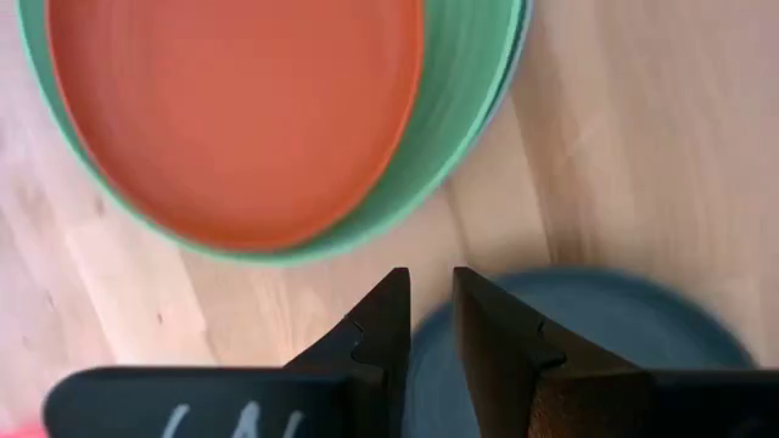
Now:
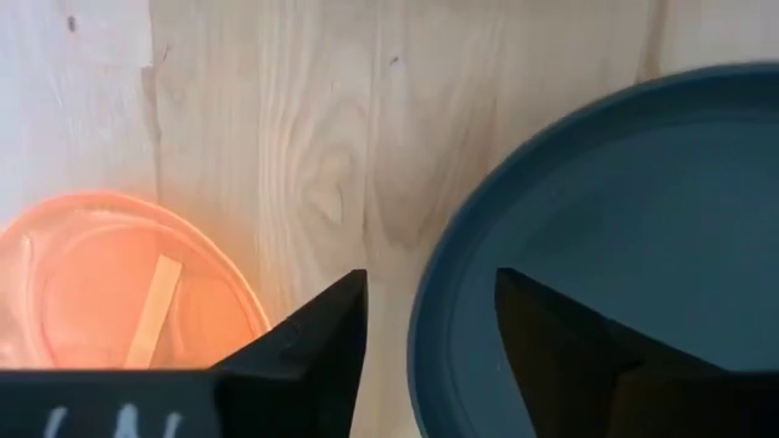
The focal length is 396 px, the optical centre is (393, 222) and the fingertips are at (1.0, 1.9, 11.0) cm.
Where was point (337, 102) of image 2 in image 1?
[312, 321]
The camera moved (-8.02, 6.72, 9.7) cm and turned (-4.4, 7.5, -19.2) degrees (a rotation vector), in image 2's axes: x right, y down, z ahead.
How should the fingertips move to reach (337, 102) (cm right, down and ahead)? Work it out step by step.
Match in image 1: (312, 321)
Lens distortion: small
Without the rotation = (312, 321) rotated by (4.4, -7.5, 19.2) degrees = (234, 252)
Parallax in y = 252 - 102 = 150 px
Pixels from centre = 252 - 222 = 30 px
Depth = (focal length × move down - pixels from centre × move ahead) / parallax = (396 × 6.72 - 30 × 9.7) / 150 = (2661.12 - 291) / 150 = 2370.12 / 150 = 15.8 cm
Right of the camera = (x - centre x) × depth / focal length = (337 - 393) × 15.8 / 396 = -2.2 cm
Down from the camera = (y - centre y) × depth / focal length = (102 - 222) × 15.8 / 396 = -4.8 cm
Offset = (right, down, depth) - fingertips = (-2.2, -4.8, 15.8) - (1.0, 1.9, 11.0) = (-3.2, -6.7, 4.8) cm
Would the fingertips close on that exact spot? no
